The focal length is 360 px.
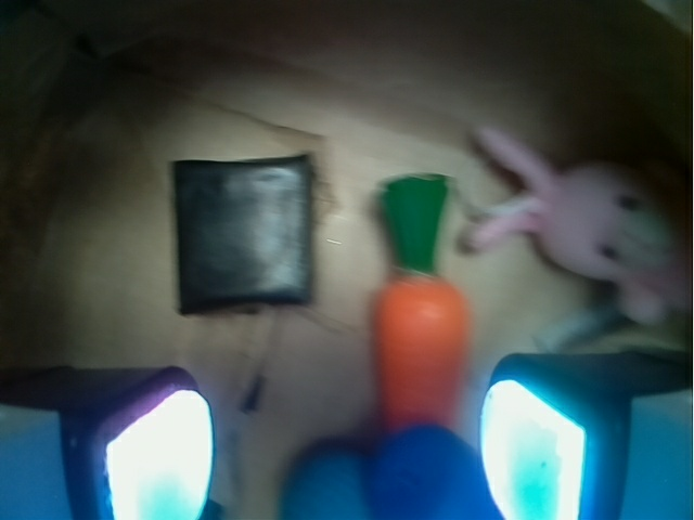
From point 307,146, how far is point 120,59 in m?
0.080

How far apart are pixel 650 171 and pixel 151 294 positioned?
0.599 feet

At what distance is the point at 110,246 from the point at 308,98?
0.092 meters

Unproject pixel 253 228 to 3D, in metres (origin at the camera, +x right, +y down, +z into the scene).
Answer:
(-0.024, -0.012, 0.114)

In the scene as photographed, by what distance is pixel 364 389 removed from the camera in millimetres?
136

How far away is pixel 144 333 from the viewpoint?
0.432 ft

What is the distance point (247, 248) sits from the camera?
0.114 meters

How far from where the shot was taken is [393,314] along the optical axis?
0.400 ft

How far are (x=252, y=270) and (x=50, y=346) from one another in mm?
90

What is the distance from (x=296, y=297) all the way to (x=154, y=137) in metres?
0.081

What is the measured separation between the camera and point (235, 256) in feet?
0.373

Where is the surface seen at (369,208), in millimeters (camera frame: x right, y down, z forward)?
(15, -21, 135)

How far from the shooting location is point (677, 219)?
0.353 ft

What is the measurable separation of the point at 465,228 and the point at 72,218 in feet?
0.494

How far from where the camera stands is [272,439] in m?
0.135

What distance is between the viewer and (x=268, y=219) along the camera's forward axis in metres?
0.114

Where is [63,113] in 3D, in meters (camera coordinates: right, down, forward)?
(-0.103, -0.059, 0.129)

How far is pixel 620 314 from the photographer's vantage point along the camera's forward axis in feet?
0.459
